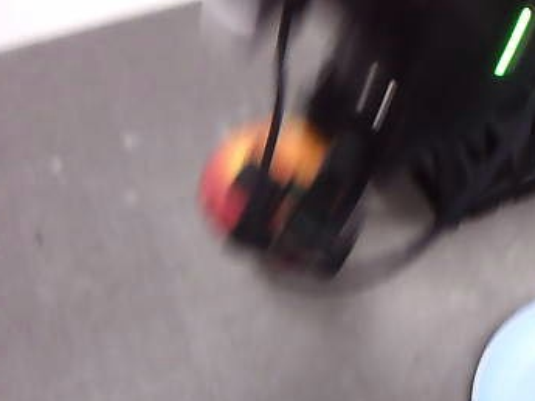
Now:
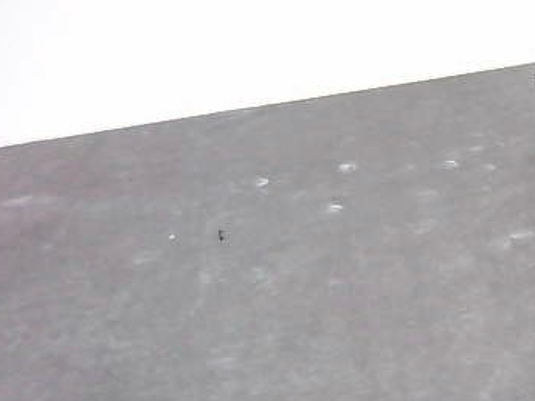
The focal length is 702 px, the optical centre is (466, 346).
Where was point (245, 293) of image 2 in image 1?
[82, 299]
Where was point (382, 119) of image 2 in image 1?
[154, 64]
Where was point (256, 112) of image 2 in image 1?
[24, 50]
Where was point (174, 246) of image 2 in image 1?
[3, 250]
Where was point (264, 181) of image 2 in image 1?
[60, 159]
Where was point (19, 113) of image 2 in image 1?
out of view
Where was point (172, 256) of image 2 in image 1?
[6, 261]
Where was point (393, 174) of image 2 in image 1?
[177, 146]
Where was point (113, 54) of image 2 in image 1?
out of view
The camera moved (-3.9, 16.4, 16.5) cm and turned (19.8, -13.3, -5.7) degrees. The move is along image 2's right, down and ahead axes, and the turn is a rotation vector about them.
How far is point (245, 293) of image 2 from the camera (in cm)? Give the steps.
In image 1: (82, 299)
Lens distortion: small
With the camera's turn undone = (82, 299) rotated by (-19.8, 13.3, 5.7) degrees = (261, 512)
Parallax in y = 512 - 293 = 219 px
Pixels from centre = 512 - 346 = 166 px
Depth = (focal length * move down - pixels from centre * move ahead) / parallax = (702 * 16.4 - 166 * 16.5) / 219 = (11512.8 - 2739) / 219 = 8773.8 / 219 = 40.1 cm
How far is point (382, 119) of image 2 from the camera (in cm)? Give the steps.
In image 1: (154, 64)
Lens distortion: small
With the camera's turn undone = (154, 64) rotated by (-19.8, 13.3, 5.7) degrees = (364, 313)
Parallax in y = 313 - 119 = 194 px
Pixels from centre = 313 - 346 = -33 px
Depth = (focal length * move down - pixels from centre * move ahead) / parallax = (702 * 16.4 - (-33) * 16.5) / 194 = (11512.8 - (-544.5)) / 194 = 12057.3 / 194 = 62.2 cm
